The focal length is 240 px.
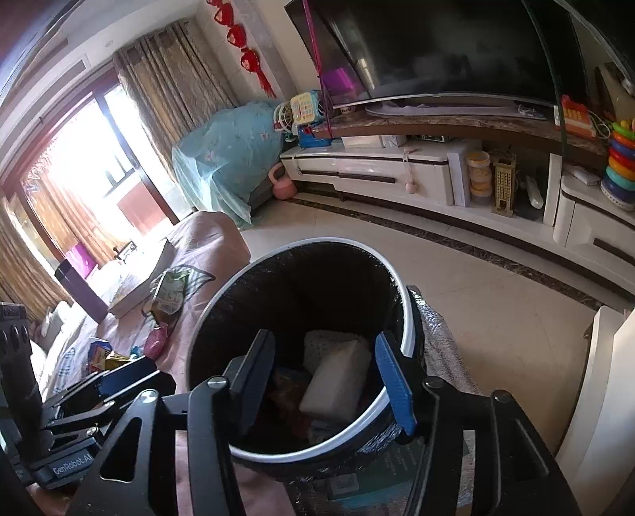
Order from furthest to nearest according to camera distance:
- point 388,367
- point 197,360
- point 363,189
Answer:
point 363,189
point 197,360
point 388,367

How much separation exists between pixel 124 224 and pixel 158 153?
1.83 m

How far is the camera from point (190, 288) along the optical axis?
1.044 feet

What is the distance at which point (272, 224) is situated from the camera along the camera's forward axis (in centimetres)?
149.8

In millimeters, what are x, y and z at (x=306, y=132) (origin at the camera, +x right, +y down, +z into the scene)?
(-98, -828, 1276)

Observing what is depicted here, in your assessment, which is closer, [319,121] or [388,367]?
[388,367]

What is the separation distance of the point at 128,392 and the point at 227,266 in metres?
0.29

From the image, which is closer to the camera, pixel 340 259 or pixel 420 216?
pixel 340 259

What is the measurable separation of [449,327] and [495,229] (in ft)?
1.34

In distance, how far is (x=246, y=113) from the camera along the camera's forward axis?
4.828 feet

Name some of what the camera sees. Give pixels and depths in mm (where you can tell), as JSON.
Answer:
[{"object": "white foam block", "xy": [337, 381]}, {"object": "tiled floor", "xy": [496, 310], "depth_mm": 586}]

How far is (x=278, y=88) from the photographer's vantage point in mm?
1368

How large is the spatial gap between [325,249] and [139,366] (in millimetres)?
204

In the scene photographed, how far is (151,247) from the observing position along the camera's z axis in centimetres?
53.3

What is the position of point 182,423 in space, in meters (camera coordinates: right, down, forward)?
(-0.048, 0.052, 0.062)

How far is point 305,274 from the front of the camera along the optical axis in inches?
10.32

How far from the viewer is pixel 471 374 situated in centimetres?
50.3

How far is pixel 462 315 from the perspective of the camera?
2.069ft
